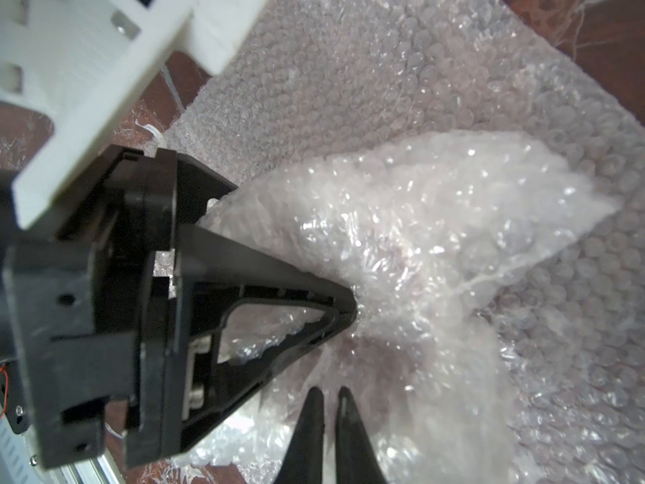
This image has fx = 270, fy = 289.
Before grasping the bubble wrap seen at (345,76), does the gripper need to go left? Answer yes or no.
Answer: No
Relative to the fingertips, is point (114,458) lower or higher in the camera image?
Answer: In the camera image, point (114,458) appears lower than the fingertips.
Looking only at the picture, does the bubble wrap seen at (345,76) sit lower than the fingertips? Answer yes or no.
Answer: No.
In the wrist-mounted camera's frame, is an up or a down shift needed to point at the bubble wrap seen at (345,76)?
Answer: For the fingers to point right at the bubble wrap seen at (345,76), the wrist-cam view says move up.
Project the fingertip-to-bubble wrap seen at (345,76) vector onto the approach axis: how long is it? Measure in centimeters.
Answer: The forward offset of the bubble wrap seen at (345,76) from the gripper's fingertips along the gripper's axis is 15.5 cm.
